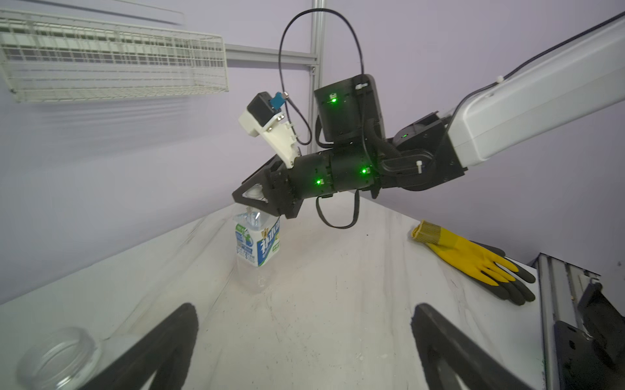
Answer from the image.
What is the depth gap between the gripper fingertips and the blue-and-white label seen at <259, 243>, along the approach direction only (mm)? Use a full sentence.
The blue-and-white label seen at <259, 243> lies ahead of the gripper tips, along the gripper axis, by 228 millimetres.
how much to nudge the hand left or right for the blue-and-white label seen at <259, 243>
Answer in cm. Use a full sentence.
The left/right gap between the gripper fingers and the blue-and-white label seen at <259, 243> measures 8.0 centimetres left.
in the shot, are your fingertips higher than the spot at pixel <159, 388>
Yes.
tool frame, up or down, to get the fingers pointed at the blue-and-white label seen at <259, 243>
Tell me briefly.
The gripper should go down.
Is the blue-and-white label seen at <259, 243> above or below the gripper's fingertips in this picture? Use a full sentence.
The blue-and-white label seen at <259, 243> appears above the gripper's fingertips in the picture.
